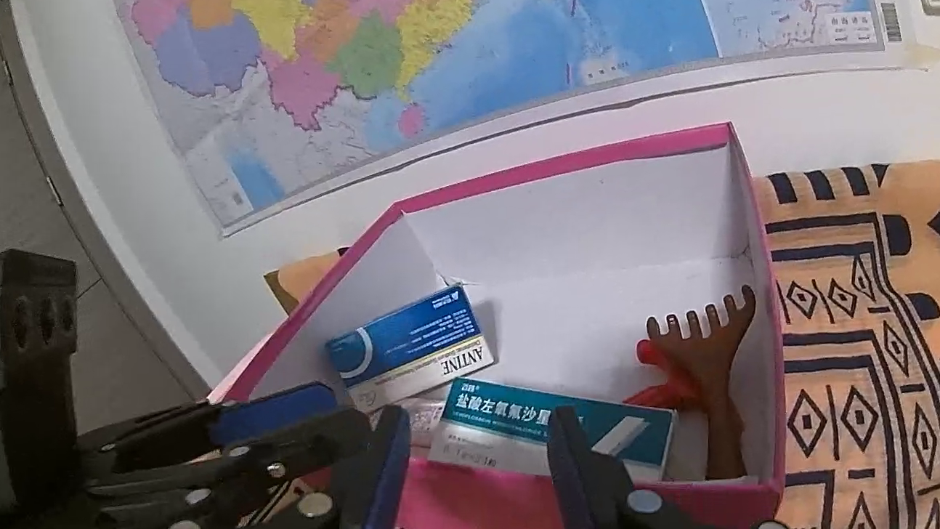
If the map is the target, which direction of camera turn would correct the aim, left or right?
left
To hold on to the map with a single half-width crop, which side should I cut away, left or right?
right
